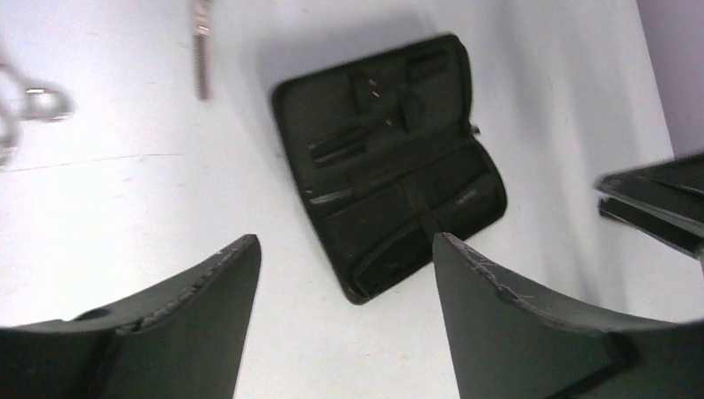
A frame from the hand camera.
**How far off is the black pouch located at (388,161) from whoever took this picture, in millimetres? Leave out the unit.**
379

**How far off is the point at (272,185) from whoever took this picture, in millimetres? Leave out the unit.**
341

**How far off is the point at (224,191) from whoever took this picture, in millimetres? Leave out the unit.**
324

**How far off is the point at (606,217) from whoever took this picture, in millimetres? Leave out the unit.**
508

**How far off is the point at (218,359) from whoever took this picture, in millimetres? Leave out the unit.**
104

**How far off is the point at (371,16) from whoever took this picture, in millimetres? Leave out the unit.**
412

